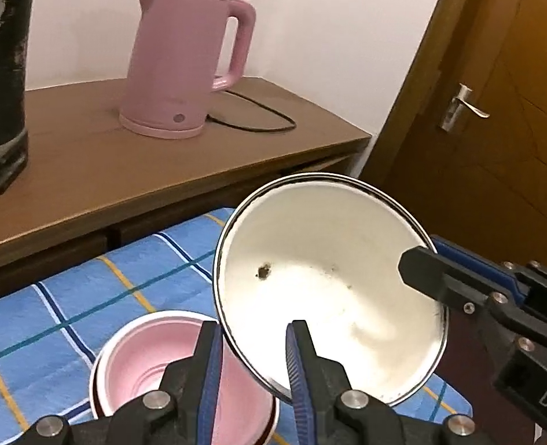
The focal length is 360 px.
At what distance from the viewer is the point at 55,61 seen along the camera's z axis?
52.9 centimetres

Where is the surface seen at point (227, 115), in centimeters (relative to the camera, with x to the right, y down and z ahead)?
(-8.7, -20.6, 65.8)

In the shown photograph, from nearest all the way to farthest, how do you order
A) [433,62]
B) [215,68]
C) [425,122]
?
[215,68], [433,62], [425,122]

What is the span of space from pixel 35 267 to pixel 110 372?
0.181 metres

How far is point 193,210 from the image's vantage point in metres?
0.478

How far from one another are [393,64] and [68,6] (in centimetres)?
73.2

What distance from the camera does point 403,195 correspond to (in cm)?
105.9

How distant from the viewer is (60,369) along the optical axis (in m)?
0.234

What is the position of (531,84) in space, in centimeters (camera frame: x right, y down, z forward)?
(71.1, -38.4, 73.0)

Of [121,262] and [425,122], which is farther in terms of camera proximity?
[425,122]

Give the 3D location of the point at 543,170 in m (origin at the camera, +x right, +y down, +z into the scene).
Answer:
(0.756, -0.154, 0.773)

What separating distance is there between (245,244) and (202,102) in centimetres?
41.9

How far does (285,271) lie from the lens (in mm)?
183

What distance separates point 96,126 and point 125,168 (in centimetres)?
13.1

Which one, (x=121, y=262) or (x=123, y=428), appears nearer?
(x=123, y=428)

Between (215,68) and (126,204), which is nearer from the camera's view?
(126,204)

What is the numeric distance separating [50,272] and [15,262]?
4.4 centimetres

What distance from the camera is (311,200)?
0.170 meters

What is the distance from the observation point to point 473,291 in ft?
0.419

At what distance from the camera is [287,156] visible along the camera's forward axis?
0.603 meters

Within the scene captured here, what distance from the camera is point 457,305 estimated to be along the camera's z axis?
12.7cm

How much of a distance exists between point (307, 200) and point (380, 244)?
4.4 cm

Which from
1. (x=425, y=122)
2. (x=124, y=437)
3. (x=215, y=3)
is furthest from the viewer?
(x=425, y=122)
